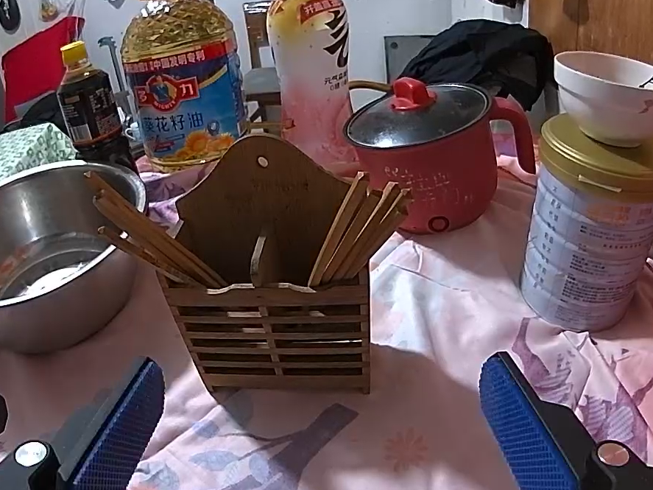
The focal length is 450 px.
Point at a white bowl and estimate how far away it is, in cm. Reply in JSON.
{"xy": [622, 101], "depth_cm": 26.5}
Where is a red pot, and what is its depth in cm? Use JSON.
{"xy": [422, 138], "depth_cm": 42.9}
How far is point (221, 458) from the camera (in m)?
0.315
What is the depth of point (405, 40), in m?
2.356
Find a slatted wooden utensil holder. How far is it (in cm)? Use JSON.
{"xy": [258, 221], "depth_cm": 33.1}
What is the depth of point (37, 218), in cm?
51.2
